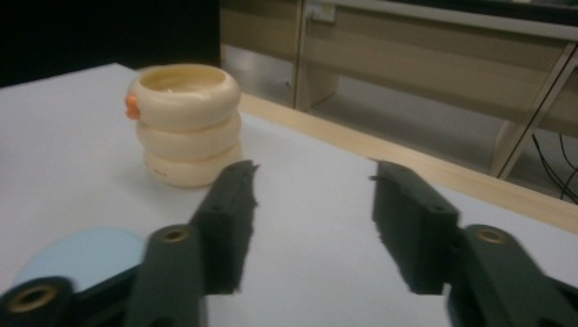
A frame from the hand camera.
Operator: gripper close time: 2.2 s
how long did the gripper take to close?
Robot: The gripper took 2.2 s to close.
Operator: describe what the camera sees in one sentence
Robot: Two dark gripper fingers reach over a white tabletop with a cream ringed cup and a light blue round item on the left, and wood-look desks behind.
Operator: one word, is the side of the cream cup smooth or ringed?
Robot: Ringed
Operator: Any idea how far the spot at column 187, row 126 is from the point at column 556, row 45 (cm)? Digits only.
Robot: 152
Operator: the point at column 217, row 248 or the spot at column 187, row 126 nearer to camera
Robot: point at column 217, row 248
Operator: Would you say the point at column 299, row 166 is behind the point at column 556, row 45, depth-wise, from the camera's view?
Robot: nope
Operator: Along the viewing direction, how far away is the point at column 104, row 116 (cm)? Digits only.
Robot: 42
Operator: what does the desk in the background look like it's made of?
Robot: It looks like wood or a wood-look laminate.
